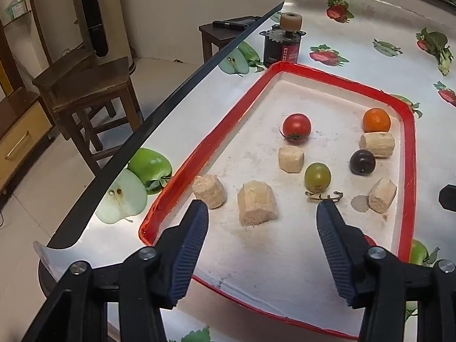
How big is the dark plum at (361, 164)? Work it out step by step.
Actual span: about 2.7 cm
Edge pixels: (360, 175), (365, 149)
Apparent span = sqrt((365 - 360)^2 + (175 - 149)^2) = 26 px
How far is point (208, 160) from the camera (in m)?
0.24
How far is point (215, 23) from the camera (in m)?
1.23
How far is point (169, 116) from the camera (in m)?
0.27
